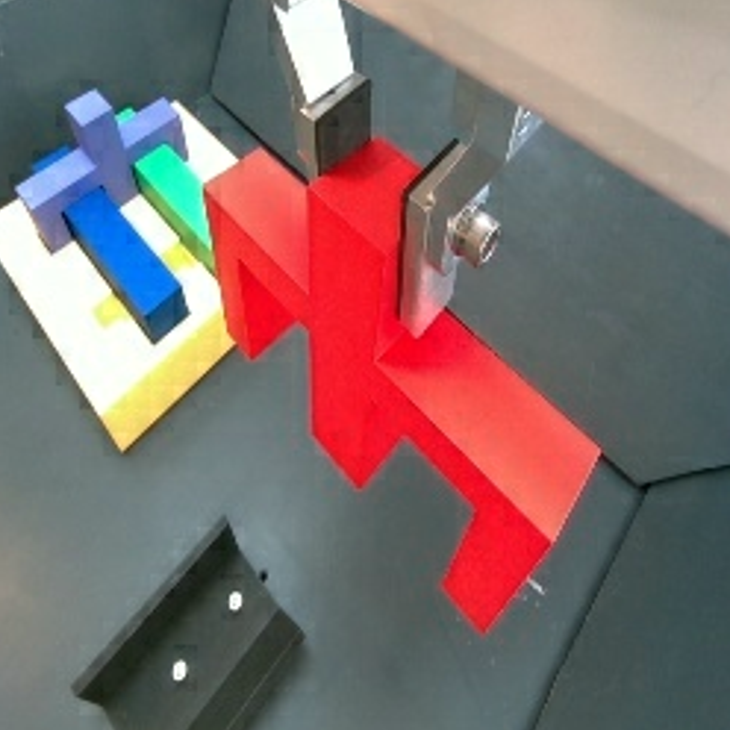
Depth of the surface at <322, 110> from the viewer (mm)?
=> Roughly 125 millimetres
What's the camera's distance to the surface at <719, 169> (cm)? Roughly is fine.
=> Roughly 6 centimetres
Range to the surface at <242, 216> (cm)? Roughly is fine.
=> Roughly 18 centimetres
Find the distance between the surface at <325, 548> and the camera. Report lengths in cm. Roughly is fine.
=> Roughly 38 centimetres
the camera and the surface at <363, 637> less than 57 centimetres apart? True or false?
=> True
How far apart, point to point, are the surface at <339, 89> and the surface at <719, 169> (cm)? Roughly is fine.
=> Roughly 10 centimetres
